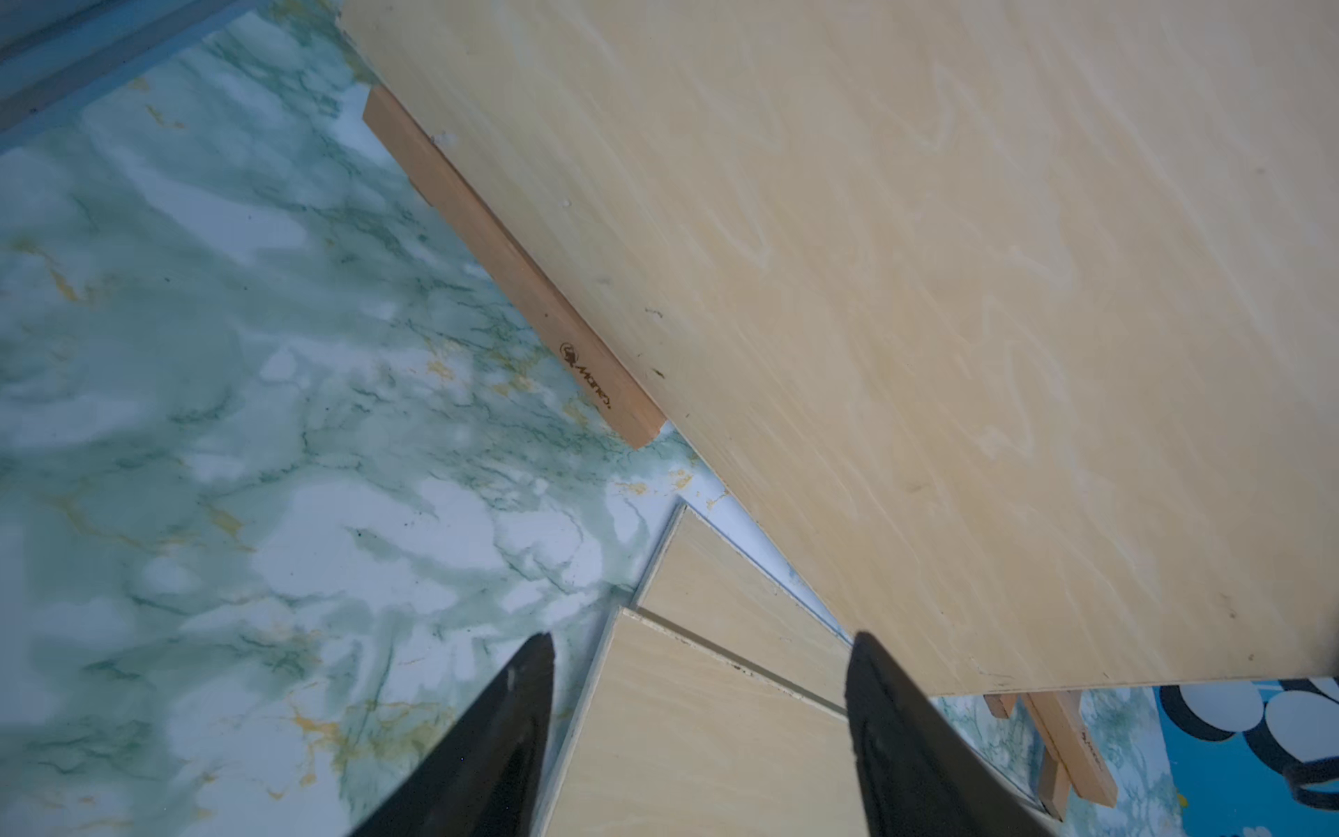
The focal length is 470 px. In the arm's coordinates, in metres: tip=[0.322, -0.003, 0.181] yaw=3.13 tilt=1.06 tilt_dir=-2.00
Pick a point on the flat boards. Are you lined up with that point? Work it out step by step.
Flat boards: at (710, 739)
Going straight down, the gripper lands at: (483, 649)
Gap right in the picture ≈ 0.126 m
Gap up in the picture ≈ -0.043 m
Picture right, in the arm's axes = (cos(yaw), sin(yaw)) = (cos(3.13), sin(3.13)) = (-1.000, 0.012)
Picture up, in the arm's axes = (-sin(yaw), cos(yaw)) = (-0.012, -1.000)
Move = gap right · picture right + gap up · picture up = 0.126 · (-1.000, 0.012) + (-0.043) · (-0.012, -1.000) = (-0.125, 0.045) m
Goal = tip + move = (0.322, -0.003) + (-0.125, 0.045) = (0.197, 0.042) m
Length of the move = √((-0.125)² + 0.045²) = 0.133 m
Lined up (within 0.02 m)? 0.133 ≥ 0.02, so no
